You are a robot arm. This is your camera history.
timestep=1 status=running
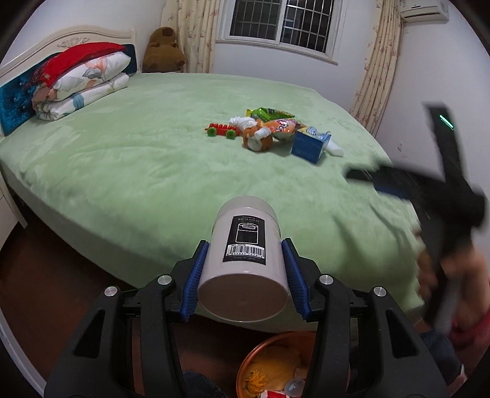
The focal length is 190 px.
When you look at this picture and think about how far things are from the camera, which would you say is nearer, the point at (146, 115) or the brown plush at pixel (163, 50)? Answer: The point at (146, 115)
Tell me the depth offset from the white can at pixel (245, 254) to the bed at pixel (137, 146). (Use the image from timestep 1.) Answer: About 224 millimetres
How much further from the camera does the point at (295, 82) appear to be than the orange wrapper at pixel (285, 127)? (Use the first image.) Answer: About 1646 millimetres
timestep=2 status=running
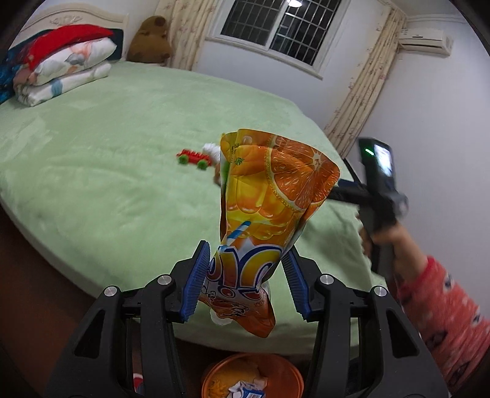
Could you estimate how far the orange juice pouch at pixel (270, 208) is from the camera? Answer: About 92 millimetres
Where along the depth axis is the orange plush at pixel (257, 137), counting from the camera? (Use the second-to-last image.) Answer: About 321 millimetres
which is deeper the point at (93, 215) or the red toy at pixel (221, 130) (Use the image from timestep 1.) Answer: The red toy at pixel (221, 130)
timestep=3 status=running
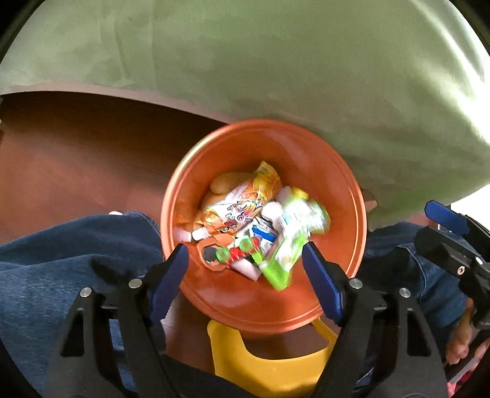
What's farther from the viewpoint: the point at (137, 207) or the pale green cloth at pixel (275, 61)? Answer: The point at (137, 207)
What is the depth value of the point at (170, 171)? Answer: About 411 millimetres
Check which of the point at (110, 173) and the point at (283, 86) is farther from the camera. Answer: The point at (110, 173)
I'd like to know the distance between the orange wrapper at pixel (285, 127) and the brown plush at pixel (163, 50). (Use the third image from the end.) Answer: About 2338 millimetres
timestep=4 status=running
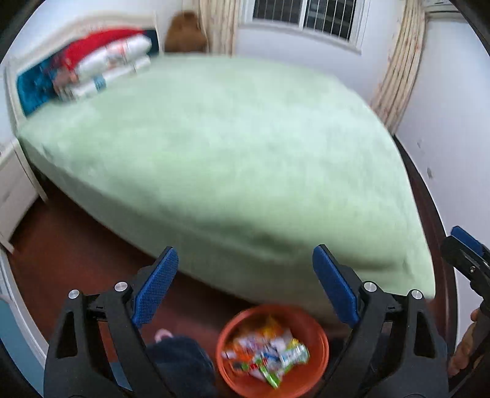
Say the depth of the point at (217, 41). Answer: About 1735 millimetres
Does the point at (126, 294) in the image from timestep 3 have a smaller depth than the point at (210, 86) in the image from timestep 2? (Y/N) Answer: Y
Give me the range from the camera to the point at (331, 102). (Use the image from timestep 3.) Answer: About 117 millimetres
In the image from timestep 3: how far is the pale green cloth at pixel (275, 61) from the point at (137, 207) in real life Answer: About 414 millimetres
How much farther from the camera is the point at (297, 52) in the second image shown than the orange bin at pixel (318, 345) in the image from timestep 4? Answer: 1570 millimetres
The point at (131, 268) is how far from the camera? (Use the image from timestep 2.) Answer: About 191 millimetres
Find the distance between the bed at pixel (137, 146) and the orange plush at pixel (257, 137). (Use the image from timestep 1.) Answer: About 229 millimetres
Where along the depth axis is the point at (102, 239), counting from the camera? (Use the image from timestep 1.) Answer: About 221 millimetres
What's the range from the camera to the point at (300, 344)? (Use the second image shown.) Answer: About 241 millimetres
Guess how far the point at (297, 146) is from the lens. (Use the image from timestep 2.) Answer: About 92 millimetres
